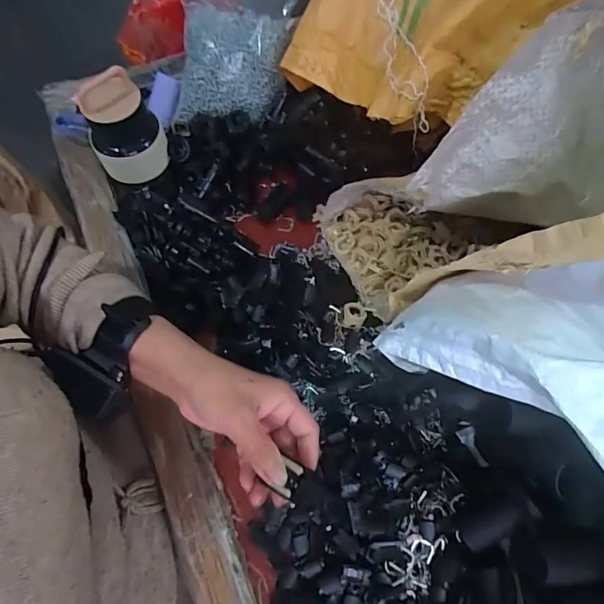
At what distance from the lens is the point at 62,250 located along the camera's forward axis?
0.330 metres

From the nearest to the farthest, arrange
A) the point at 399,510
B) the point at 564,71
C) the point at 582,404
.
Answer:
1. the point at 582,404
2. the point at 564,71
3. the point at 399,510

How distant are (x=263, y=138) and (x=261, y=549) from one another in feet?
1.379

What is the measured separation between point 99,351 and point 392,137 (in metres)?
0.413

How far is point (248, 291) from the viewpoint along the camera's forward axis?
1.480ft

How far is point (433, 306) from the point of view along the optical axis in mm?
362

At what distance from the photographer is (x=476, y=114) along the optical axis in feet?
1.026

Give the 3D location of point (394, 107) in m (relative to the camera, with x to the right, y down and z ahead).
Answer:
(0.091, -0.191, 0.420)

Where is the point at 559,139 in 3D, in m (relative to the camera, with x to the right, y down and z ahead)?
(0.190, -0.120, 0.316)

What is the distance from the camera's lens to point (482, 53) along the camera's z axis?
41.2cm

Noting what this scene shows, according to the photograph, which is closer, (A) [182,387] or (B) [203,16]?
(A) [182,387]

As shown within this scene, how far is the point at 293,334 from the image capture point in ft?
1.405

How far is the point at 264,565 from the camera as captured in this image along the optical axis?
1.186ft

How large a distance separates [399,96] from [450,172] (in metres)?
0.120

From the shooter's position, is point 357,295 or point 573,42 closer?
point 573,42

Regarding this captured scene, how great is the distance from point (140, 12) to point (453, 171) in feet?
2.309

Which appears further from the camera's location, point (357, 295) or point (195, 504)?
point (357, 295)

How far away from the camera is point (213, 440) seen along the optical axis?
1.317 ft

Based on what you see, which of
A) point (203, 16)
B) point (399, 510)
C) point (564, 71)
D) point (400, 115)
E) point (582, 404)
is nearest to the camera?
point (582, 404)

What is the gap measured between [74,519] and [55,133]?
47.0cm

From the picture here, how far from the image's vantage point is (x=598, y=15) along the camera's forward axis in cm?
27.6

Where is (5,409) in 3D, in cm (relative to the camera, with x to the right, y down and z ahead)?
(-15.9, 5.8, 22.4)

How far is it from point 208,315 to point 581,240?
0.335 m
